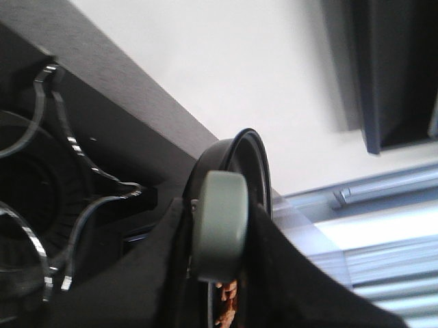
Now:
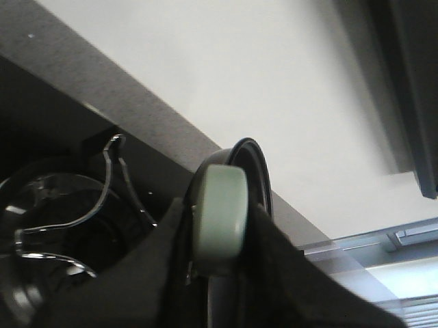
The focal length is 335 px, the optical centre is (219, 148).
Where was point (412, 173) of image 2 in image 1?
[360, 130]
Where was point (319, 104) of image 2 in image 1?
[276, 56]
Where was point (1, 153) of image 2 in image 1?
out of view
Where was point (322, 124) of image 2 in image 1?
[279, 77]
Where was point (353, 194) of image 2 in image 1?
[305, 151]
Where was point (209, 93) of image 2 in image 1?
[163, 37]
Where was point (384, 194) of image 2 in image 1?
[333, 151]
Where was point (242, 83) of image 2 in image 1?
[198, 26]
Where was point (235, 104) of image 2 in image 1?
[191, 50]
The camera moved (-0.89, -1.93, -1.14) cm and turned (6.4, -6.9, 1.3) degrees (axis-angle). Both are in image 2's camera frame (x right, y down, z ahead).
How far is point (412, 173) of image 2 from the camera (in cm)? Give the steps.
In image 1: (360, 130)
Lens distortion: small
With the camera's turn undone = (360, 130) rotated by (-6.4, 6.9, -1.3) degrees = (410, 164)
Disparity in y = 164 - 173 = -9 px, too small to triangulate
Estimated depth ≈ 77.0 cm
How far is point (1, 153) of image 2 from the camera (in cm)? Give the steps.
In image 1: out of view, so can't triangulate
Estimated depth ≈ 27.9 cm
